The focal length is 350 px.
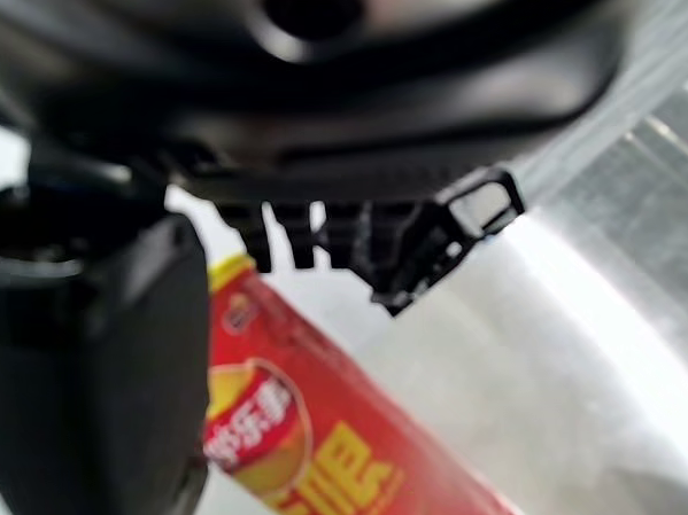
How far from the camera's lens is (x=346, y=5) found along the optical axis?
4.6 centimetres

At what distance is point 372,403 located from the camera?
4.75 inches

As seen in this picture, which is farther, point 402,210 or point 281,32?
point 402,210

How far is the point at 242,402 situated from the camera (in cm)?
11.5

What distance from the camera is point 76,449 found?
66mm

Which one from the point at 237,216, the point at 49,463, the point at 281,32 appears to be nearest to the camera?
the point at 281,32

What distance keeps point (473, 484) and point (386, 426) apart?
0.039 m

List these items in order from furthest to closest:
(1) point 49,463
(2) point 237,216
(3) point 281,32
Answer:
1. (2) point 237,216
2. (1) point 49,463
3. (3) point 281,32

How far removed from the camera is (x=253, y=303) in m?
0.123

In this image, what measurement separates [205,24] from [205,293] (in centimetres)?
5.2

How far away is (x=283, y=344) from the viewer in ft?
0.392

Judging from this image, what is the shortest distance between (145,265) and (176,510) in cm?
7.9

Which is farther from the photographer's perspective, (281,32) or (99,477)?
(99,477)

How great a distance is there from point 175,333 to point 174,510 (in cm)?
6.1

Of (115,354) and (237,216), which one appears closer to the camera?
(115,354)

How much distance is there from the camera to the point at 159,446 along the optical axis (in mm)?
77

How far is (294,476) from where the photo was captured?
0.377 ft

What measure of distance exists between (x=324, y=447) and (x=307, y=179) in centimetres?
9.2

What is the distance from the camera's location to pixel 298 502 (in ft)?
0.377

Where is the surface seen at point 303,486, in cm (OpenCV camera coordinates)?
(-1.4, 7.7, 11.4)

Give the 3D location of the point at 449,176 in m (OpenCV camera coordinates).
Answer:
(0.021, -0.016, 0.069)

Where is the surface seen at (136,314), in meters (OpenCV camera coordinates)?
(-0.037, 0.010, 0.062)

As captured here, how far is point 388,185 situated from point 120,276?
5.3 cm
